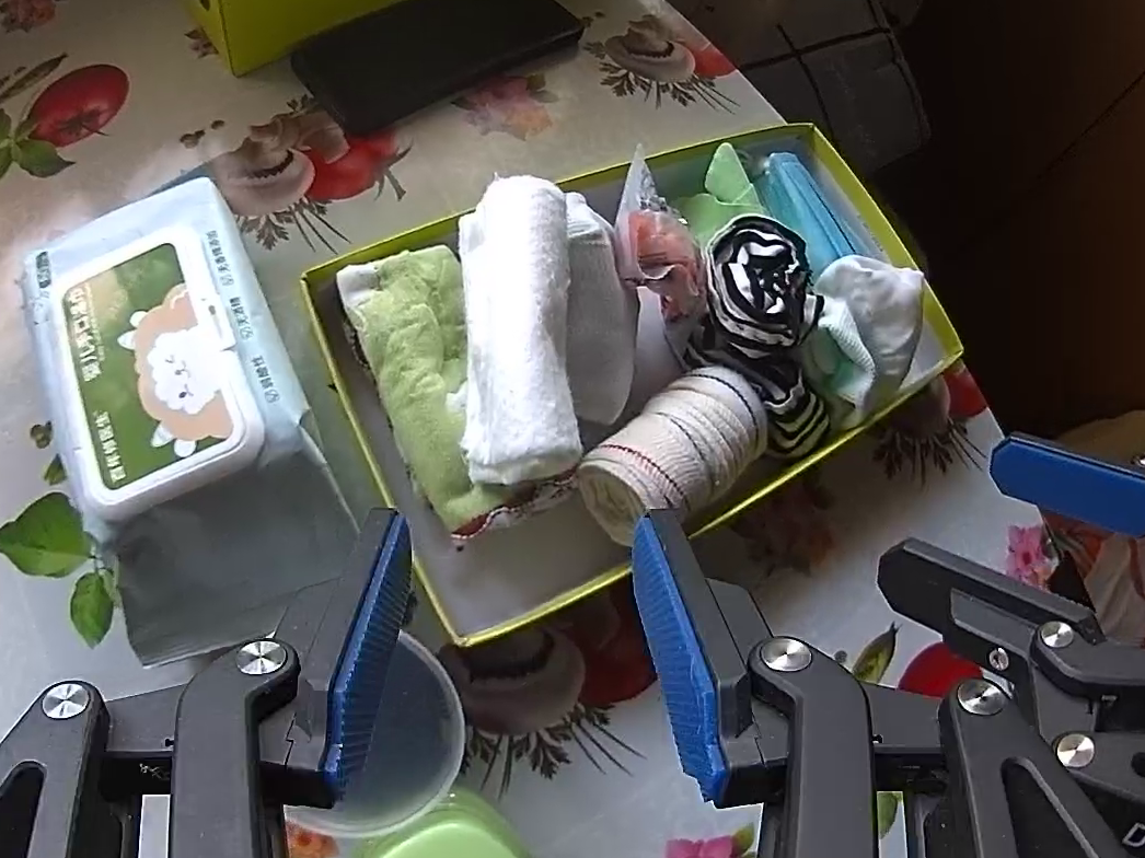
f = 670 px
Input: Which object has the smaller footprint in reality, the striped bandage roll or the black phone?
Output: striped bandage roll
Input: In image coordinates, must the black phone move up or down to reach the shallow green-rimmed box located at x=368, y=354?
Output: down
Input: To get to the black phone, which way along the depth axis does the striped bandage roll move, closer to the camera or farther from it?
Output: farther
